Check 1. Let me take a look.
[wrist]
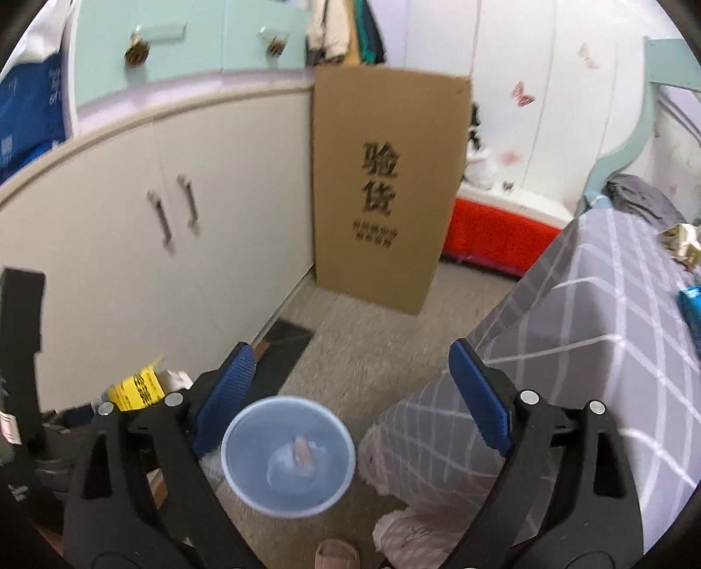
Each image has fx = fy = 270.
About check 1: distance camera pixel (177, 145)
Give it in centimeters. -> 36.3 cm
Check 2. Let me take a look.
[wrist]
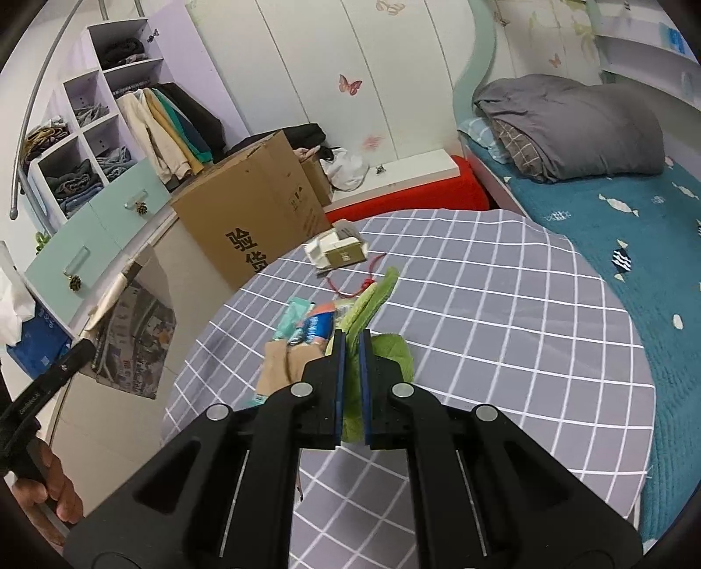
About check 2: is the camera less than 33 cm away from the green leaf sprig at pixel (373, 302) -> yes
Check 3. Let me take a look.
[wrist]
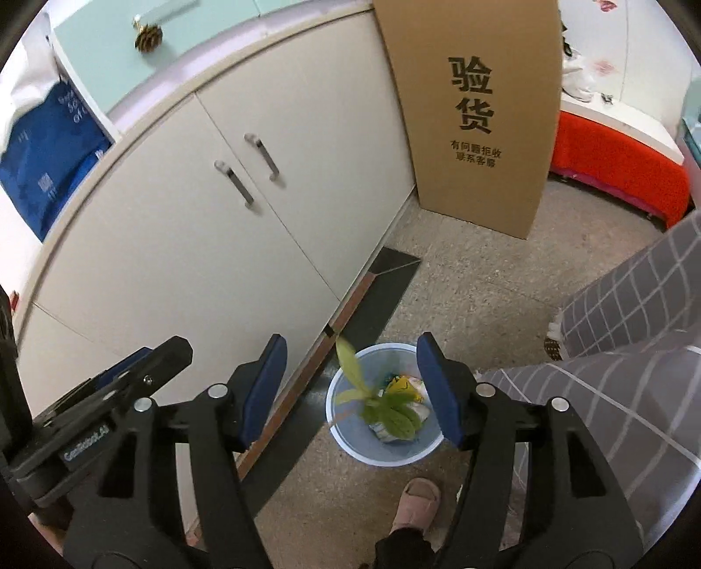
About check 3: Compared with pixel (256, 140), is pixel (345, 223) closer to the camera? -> no
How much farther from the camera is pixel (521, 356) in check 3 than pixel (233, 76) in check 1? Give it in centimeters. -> 12.7 cm
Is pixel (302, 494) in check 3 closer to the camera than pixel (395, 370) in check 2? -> no
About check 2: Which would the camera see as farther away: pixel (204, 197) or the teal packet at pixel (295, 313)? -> pixel (204, 197)
